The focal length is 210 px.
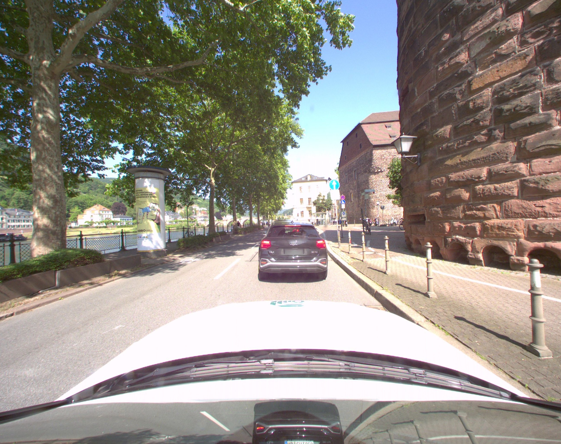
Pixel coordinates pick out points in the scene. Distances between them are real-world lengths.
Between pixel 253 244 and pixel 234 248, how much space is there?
1.46 metres

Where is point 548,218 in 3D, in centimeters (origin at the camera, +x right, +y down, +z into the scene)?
(527, -5, 419)

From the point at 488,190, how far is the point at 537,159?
0.89 meters

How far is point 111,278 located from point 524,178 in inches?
427

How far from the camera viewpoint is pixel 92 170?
40.4ft

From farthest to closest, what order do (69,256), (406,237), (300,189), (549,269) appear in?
(300,189)
(406,237)
(69,256)
(549,269)

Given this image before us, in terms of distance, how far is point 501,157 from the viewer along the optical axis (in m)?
4.66

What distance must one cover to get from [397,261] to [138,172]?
11.7 meters

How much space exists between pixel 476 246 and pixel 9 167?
19.8 m

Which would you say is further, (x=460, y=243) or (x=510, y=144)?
(x=460, y=243)

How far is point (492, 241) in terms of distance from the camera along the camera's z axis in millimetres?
4852

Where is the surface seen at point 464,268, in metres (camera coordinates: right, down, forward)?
(4.24, 1.10, 4.93)

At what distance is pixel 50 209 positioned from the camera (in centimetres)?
592

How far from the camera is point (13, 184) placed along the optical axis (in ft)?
36.1

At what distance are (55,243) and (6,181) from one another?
375 inches

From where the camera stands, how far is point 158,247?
10215 mm

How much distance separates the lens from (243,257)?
880 cm

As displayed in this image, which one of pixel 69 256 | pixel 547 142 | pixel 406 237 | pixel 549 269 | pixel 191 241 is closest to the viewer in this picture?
pixel 547 142

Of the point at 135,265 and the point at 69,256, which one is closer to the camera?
the point at 69,256

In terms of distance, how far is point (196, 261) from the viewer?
8.67 metres

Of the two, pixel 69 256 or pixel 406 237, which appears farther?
pixel 406 237

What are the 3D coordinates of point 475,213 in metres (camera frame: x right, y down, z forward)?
(4.62, -0.18, 5.07)

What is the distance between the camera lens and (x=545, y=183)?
4.12 metres
